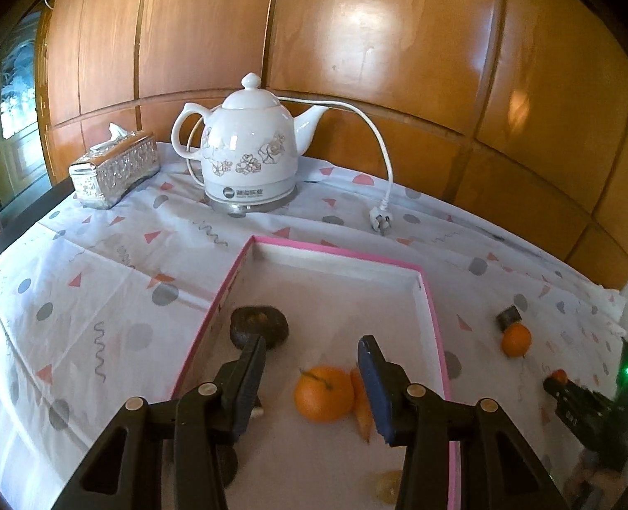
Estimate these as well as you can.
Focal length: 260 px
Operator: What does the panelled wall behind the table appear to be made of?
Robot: Polished wood
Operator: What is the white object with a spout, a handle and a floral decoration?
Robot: It is an electric kettle shaped like a teapot.
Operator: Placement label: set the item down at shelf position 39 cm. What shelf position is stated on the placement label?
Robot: The stated shelf position is 39 cm.
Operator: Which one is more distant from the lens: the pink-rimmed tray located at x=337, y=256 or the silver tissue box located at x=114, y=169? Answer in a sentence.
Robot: Comparing the silver tissue box located at x=114, y=169 and the pink-rimmed tray located at x=337, y=256, the more distant object is the silver tissue box.
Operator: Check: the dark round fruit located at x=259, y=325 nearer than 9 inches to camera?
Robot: yes
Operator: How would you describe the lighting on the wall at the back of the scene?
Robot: The wall is lit brightly enough to show glossy reflections on its surface.
